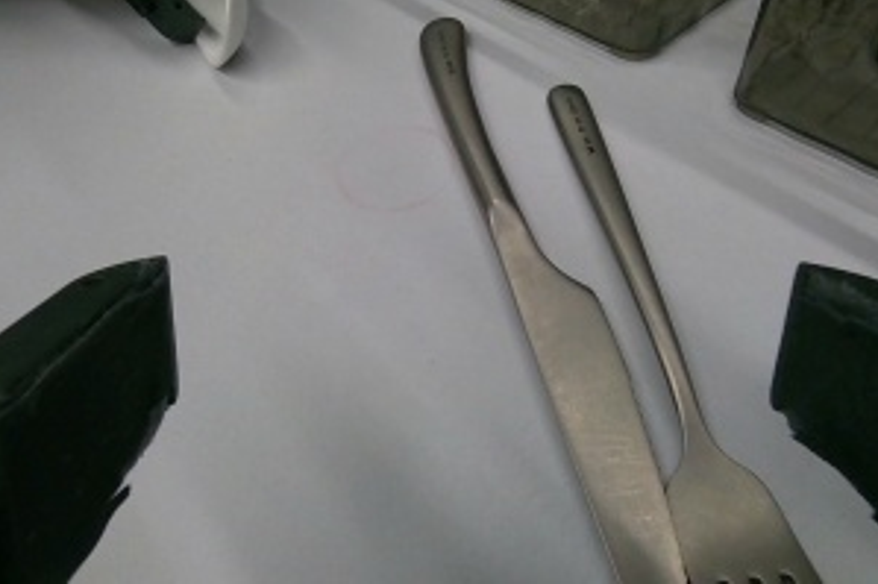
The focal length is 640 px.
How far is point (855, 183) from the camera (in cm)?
18.0
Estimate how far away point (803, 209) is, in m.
0.177
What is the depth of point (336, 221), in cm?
19.8
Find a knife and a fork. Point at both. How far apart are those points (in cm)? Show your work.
Knife: at (579, 356), depth: about 15.7 cm
Fork: at (735, 532), depth: about 12.7 cm
Gap in the image plane: about 3.7 cm
Depth gap = 15.7 - 12.7 = 3.0 cm
Distance = sqrt(gap in the image plane^2 + depth gap^2) = sqrt(3.7^2 + 3.0^2) = 4.8 cm
